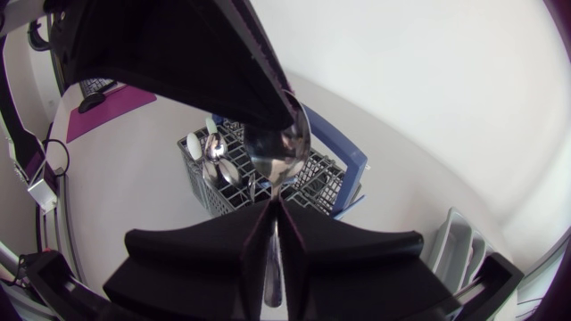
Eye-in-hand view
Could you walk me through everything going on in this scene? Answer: A dark gripper holds a shiny metal spoon above a white surface, with a grey cutlery basket with a blue part behind it. The basket has more spoons in it, and a light grey compartment tray sits off to the right. Toward the upper left there is a purple mat with a dark object near it, along with some cables.
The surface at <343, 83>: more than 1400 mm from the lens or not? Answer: No
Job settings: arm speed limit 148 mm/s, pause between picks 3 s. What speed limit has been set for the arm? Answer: The arm speed limit is 148 mm/s.
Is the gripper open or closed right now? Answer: Closed on a spoon
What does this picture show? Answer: A robot-style gripper is holding a metal spoon near a cutlery basket on a white surface.
